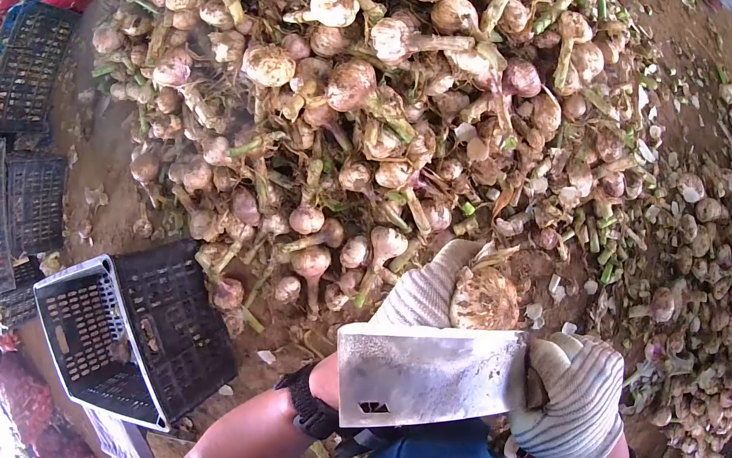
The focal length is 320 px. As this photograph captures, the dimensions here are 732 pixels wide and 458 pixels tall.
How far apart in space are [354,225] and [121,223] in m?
0.571

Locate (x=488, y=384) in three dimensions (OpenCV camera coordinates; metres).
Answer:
(0.076, 0.090, 0.168)

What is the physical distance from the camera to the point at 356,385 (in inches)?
5.56

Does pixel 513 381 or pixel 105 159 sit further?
pixel 105 159

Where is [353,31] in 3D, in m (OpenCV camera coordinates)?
(-0.008, -0.219, 0.310)

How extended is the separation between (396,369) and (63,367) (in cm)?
78.4

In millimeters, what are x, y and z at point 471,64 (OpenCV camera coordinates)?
(119, -184, 313)

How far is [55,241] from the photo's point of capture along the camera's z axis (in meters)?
0.634

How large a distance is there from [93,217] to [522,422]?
0.959 metres

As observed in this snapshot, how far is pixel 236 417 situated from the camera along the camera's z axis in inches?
9.16

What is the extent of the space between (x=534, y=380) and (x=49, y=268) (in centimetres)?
120.8

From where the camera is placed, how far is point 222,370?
1.742 feet

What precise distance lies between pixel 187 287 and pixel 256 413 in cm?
37.0

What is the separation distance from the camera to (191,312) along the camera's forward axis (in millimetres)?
505

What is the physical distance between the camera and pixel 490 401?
6.47 inches

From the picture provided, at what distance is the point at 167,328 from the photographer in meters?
0.431

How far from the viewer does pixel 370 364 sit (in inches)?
5.82

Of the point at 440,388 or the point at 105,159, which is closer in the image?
the point at 440,388

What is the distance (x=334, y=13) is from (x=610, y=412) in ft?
1.368

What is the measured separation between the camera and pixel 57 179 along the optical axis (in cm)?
61.3
